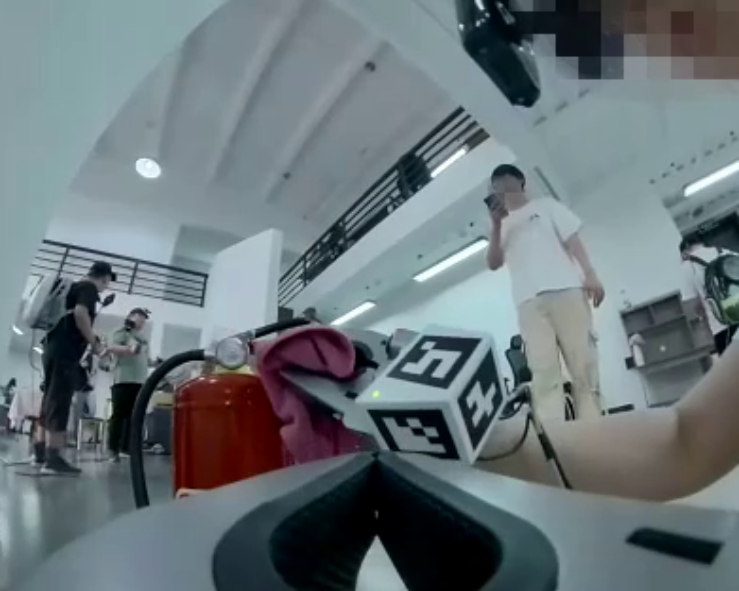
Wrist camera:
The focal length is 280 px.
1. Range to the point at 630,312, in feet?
7.0 feet
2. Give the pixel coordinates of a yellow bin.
I can't answer that: there isn't a yellow bin in the photo.
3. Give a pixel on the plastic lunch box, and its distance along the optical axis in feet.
I don't see the plastic lunch box anywhere in the frame.
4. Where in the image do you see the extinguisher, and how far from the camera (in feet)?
206,427, 0.7 feet
